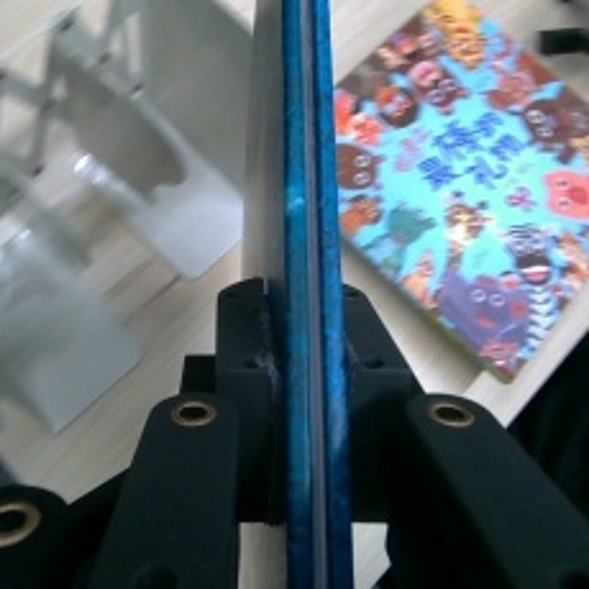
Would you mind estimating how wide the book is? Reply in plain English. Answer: I'd estimate 256 mm.
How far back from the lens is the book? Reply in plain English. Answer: Roughly 461 mm from the viewpoint.
